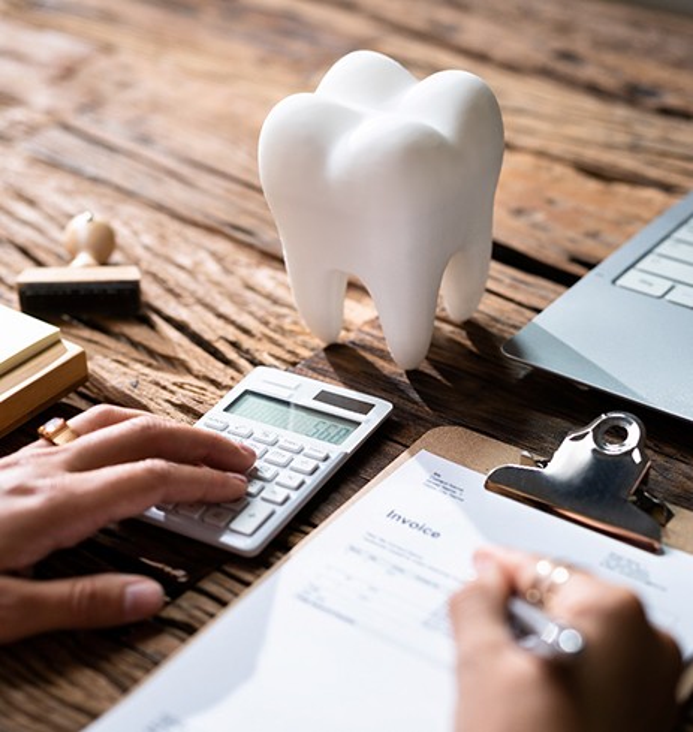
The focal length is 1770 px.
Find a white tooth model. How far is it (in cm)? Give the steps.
Location: (385, 195)
Edges: (379, 54), (400, 366)
Size in the image = √((400 - 379)² + (366 - 54)²) = 313 px
Physical size ≈ 14.6 cm
Distance = focal length × physical size / size in the image = 1770 × 14.6 / 313 = 82.6 cm
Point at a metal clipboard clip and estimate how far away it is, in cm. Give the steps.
Location: (593, 481)
Edges: (491, 470), (671, 511)
Size in the image = √((671 - 491)² + (511 - 470)²) = 185 px
Physical size ≈ 7.9 cm
Distance = focal length × physical size / size in the image = 1770 × 7.9 / 185 = 75.6 cm
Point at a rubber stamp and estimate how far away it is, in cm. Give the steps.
Location: (83, 276)
Edges: (20, 294), (136, 267)
Size in the image = √((136 - 20)² + (294 - 267)²) = 119 px
Physical size ≈ 6.4 cm
Distance = focal length × physical size / size in the image = 1770 × 6.4 / 119 = 95.2 cm
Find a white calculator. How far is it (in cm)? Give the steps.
Location: (285, 454)
Edges: (195, 538), (342, 388)
Size in the image = √((342 - 195)² + (538 - 388)²) = 210 px
Physical size ≈ 9.5 cm
Distance = focal length × physical size / size in the image = 1770 × 9.5 / 210 = 80.1 cm
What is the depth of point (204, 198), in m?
1.085
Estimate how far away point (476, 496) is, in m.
0.770
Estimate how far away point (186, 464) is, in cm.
77.0
